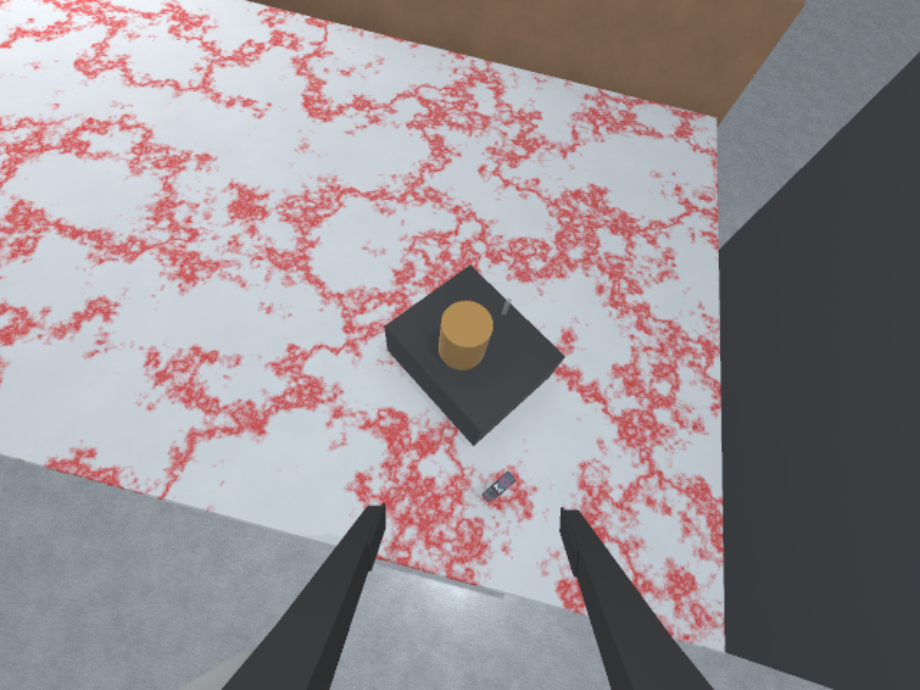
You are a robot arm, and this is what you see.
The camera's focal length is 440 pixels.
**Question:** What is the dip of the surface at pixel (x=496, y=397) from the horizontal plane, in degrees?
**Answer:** 0

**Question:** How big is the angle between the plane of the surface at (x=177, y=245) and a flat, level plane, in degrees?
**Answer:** 0

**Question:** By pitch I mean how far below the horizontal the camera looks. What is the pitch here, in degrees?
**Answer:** 65

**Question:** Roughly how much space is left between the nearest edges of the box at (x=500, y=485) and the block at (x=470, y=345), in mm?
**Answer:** 43

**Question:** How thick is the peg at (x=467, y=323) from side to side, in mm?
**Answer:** 49

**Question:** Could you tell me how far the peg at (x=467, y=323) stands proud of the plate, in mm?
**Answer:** 56

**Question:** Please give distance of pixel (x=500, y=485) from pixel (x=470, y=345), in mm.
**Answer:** 129

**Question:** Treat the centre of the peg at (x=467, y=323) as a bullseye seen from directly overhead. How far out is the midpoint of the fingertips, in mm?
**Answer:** 182

